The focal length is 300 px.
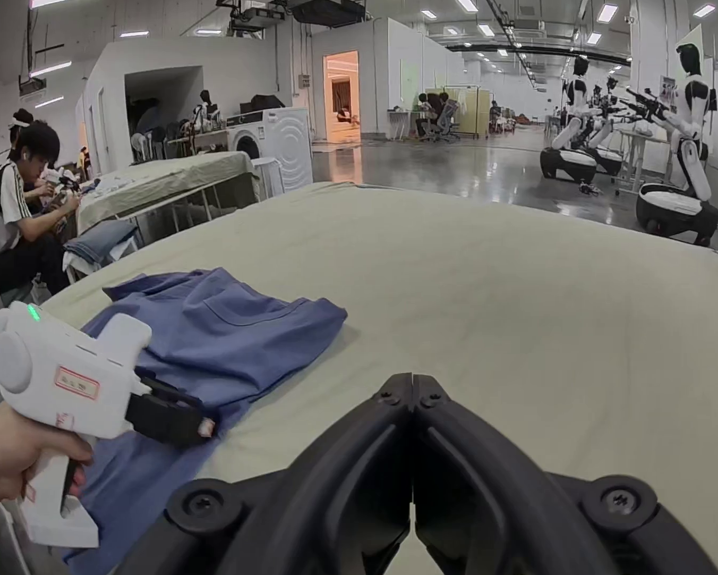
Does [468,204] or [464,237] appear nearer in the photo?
[464,237]

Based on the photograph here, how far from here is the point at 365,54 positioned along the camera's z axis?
5704 millimetres

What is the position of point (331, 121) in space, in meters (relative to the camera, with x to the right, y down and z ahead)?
(-0.830, -4.216, 7.001)

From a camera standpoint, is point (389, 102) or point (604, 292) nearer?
point (604, 292)

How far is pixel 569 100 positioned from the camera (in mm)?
2393

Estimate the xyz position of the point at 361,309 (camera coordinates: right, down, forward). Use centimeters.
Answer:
(0.3, 3.2, 44.6)

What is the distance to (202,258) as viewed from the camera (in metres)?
0.654

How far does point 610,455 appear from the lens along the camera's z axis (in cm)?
19.0

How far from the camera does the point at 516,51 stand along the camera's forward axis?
16.450 ft

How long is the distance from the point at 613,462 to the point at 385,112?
7.449 meters

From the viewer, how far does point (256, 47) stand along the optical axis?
5.562 metres

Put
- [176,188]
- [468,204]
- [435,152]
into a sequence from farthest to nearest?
[435,152] > [176,188] > [468,204]

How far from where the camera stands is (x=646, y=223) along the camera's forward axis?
59.68 inches

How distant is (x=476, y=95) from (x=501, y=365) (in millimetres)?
7537

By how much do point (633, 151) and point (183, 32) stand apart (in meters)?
9.031

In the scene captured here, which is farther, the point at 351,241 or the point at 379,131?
the point at 379,131

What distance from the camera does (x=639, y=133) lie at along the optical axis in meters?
1.979

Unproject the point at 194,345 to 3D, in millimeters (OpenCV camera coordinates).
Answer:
(-218, 80, 364)

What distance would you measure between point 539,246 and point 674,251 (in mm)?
431

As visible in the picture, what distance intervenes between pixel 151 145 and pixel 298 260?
22.089 feet

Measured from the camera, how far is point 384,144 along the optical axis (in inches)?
241.26

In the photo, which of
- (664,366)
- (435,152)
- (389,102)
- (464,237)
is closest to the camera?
(664,366)

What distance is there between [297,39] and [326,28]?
0.802 metres
